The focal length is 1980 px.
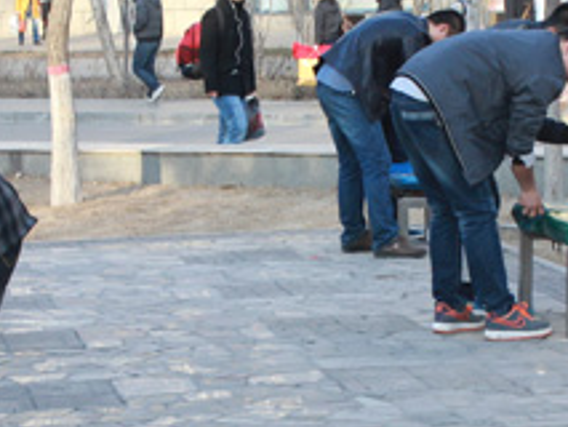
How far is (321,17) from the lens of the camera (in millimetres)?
24745

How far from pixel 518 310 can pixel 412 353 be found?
697mm

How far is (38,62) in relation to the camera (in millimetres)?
36663

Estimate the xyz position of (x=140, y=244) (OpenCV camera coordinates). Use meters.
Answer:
(-0.98, 0.21, 13.53)

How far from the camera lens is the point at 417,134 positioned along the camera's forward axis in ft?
30.5

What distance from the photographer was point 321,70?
38.8ft

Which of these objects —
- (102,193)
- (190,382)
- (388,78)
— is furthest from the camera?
(102,193)

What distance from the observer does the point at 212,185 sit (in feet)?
57.7

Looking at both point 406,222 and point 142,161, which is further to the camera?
point 142,161

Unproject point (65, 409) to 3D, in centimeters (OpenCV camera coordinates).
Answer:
(-89, 80, 807)

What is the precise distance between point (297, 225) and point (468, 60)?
18.9 ft

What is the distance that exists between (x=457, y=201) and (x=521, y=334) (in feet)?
2.35

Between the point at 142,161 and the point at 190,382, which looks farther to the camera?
the point at 142,161

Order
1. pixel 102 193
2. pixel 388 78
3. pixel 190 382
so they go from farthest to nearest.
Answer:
pixel 102 193, pixel 388 78, pixel 190 382

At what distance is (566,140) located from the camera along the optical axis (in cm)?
923

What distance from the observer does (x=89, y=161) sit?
18251 mm

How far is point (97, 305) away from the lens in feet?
35.4

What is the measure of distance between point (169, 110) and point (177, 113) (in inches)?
13.0

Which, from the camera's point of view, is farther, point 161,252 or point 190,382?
point 161,252

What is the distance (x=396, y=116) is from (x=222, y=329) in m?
1.41

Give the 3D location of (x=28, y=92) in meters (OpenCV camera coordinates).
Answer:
(-4.06, -1.92, 31.75)

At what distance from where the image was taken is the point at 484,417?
7.70m

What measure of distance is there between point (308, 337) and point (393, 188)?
2.96 metres
